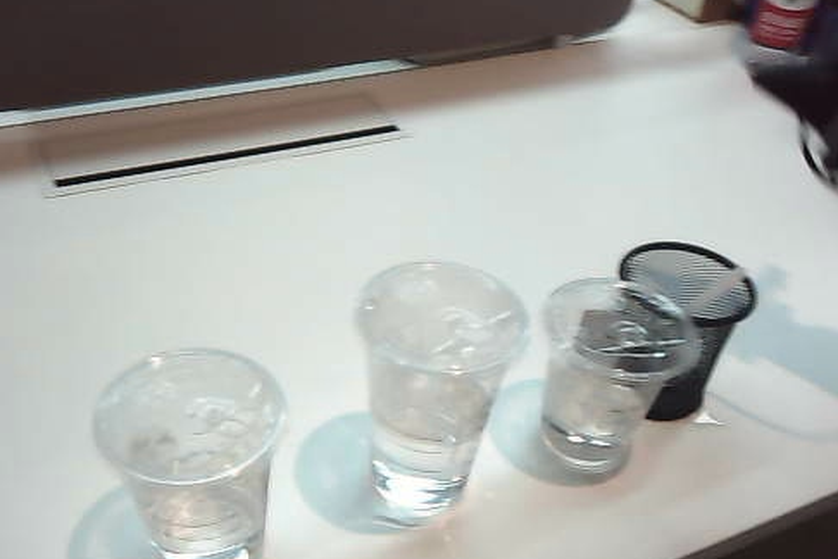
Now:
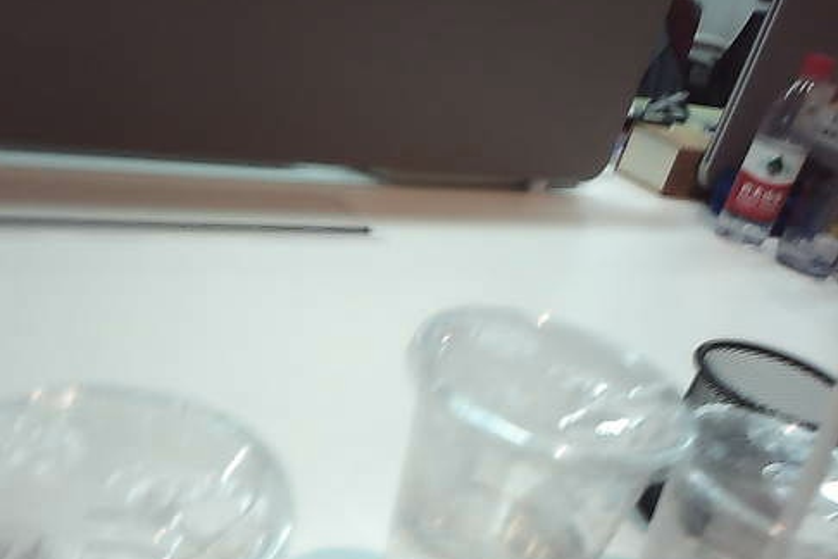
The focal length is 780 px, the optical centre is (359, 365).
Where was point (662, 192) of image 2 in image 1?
[698, 20]
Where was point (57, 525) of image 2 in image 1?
[168, 434]
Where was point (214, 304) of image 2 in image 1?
[267, 227]
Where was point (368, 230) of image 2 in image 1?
[395, 127]
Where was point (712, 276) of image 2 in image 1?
[725, 118]
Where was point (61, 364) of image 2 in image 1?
[163, 297]
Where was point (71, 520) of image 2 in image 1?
[174, 431]
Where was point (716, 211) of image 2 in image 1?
[750, 36]
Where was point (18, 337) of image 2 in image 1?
[131, 278]
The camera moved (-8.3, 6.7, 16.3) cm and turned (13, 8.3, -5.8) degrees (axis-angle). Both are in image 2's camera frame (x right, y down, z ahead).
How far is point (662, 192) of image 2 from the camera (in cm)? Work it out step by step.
Same point in image 1: (698, 20)
Lens distortion: small
Corrected for the turn = (698, 20) rotated by (-13, -8.3, 5.8) degrees = (575, 253)
Disparity in x = 575 - 662 = -87 px
Pixels from centre = 575 - 359 = 216 px
Depth = (focal length × move right - pixels from centre × move ahead) / disparity = (780 × (-8.3) - 216 × 16.3) / (-87) = (-6474 - 3520.8) / (-87) = -9994.8 / (-87) = 114.9 cm
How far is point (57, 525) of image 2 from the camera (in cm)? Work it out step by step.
Same point in image 1: (168, 434)
Lens distortion: small
Corrected for the turn = (168, 434) rotated by (-13, -8.3, 5.8) degrees = (14, 599)
Disparity in y = 599 - 525 = 74 px
Pixels from centre = 599 - 365 = 234 px
Depth = (focal length × move down - pixels from centre × move ahead) / disparity = (780 × 6.7 - 234 × 16.3) / 74 = (5226 - 3814.2) / 74 = 1411.8 / 74 = 19.1 cm
